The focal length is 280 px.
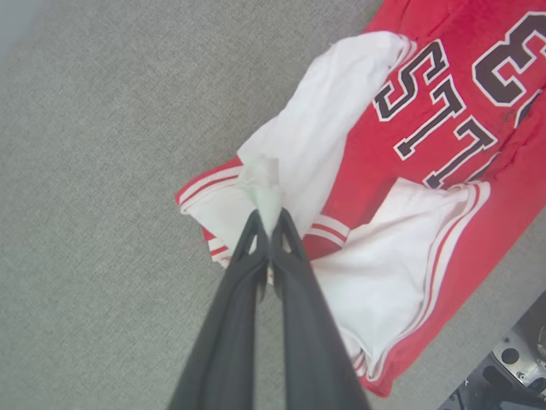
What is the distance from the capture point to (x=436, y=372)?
8.83 inches

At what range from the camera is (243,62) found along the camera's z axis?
0.708 ft

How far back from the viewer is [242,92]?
21.6cm

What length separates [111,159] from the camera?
9.02 inches

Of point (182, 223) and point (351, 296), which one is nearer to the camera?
point (351, 296)

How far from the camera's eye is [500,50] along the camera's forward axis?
0.196 m

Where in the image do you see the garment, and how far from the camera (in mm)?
[432,171], 203 mm

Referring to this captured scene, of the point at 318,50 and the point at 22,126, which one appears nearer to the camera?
the point at 318,50

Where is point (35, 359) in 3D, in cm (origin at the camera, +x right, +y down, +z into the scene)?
(-20.3, 13.3, 23.8)

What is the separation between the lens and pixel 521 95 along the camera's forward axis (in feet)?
0.646

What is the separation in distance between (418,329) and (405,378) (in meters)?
0.056

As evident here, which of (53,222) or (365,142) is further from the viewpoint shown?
(53,222)

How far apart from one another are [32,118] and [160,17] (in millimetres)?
143

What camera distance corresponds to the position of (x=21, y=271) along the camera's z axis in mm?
239

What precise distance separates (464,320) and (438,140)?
148mm

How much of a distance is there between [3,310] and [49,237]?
3.19 inches

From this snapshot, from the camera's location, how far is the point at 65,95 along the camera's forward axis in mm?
238

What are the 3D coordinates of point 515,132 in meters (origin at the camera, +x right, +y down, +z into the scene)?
(0.184, -0.055, 0.197)
